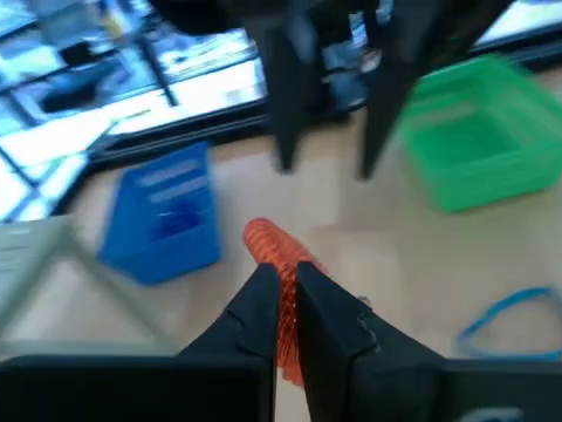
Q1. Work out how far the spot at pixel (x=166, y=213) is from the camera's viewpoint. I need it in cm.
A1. Its depth is about 44.9 centimetres.

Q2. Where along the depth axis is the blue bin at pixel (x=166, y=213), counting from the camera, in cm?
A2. I'd say 44.9 centimetres.

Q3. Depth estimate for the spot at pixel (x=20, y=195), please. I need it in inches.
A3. 99.1 inches or so.

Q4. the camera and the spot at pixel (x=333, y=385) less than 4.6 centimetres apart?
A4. nope

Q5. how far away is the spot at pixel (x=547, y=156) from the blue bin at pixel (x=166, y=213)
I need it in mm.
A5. Around 370 millimetres.

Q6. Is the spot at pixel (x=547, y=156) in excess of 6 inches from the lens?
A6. yep

